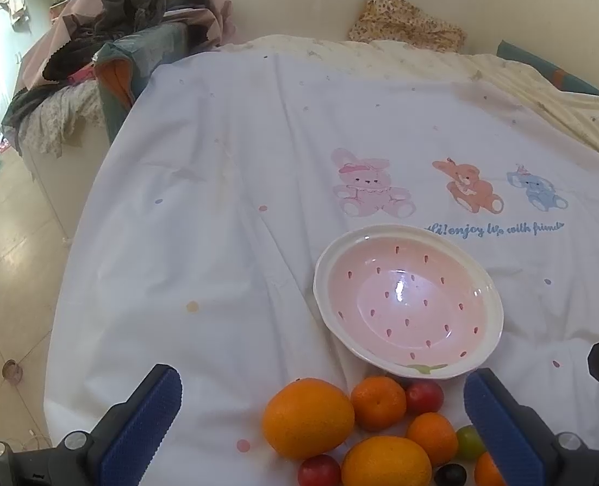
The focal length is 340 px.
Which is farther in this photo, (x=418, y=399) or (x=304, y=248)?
(x=304, y=248)

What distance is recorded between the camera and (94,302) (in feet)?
0.918

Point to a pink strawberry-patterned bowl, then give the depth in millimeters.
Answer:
(407, 300), 333 millimeters

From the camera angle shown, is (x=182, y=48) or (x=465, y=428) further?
(x=182, y=48)

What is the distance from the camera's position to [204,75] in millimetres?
628

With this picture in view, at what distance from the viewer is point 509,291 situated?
0.332 meters

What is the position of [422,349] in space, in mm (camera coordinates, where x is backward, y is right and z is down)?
(-287, 114, 99)

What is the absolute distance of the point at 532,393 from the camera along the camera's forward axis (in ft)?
0.752

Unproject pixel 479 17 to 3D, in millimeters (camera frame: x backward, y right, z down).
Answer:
(-1347, 952, -1288)

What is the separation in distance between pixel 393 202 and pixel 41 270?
3.999ft

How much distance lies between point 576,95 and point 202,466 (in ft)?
4.309

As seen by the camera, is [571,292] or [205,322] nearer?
[205,322]

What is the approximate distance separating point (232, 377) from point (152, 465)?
0.308 ft

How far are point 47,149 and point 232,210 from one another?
57.8cm

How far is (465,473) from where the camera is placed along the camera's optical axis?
0.595ft

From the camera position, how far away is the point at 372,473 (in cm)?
16.7

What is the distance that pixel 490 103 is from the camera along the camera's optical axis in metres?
0.758

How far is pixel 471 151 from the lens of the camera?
0.565 metres

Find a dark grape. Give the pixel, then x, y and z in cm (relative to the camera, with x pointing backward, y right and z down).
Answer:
(450, 478), at (-18.0, 10.8, 16.9)
